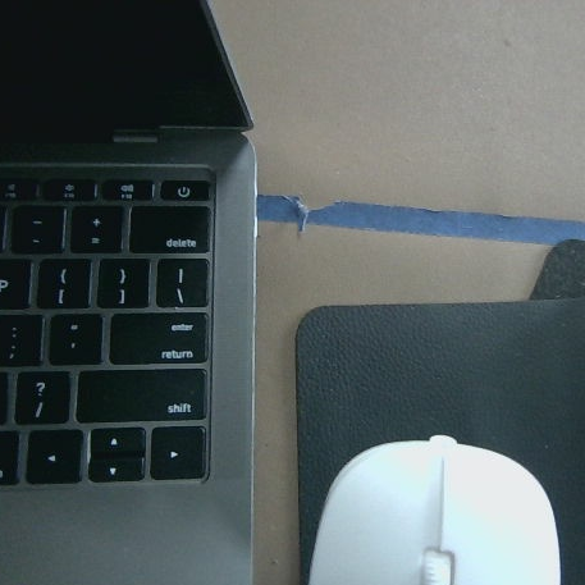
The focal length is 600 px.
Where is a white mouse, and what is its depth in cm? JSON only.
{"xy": [438, 525], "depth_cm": 13.2}
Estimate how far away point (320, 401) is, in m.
0.21
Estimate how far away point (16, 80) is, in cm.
16.2
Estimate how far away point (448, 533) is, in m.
0.13
